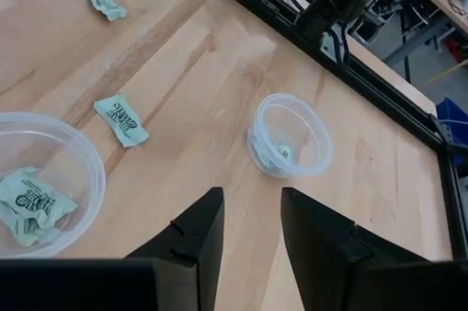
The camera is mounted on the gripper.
**To drop the green packet located at <32, 198> out of the shot soonest, which way should the camera pan, right or left?**
Right

**For an arm entering from the left edge of the camera's view, which of the small light-green packet located at <114, 109> or the green packet located at <32, 198> is first in line?**
The green packet

**Turning the photo upside down by spinning it 180 degrees, on which side would the small light-green packet located at <114, 109> appear, left or right?**
Right

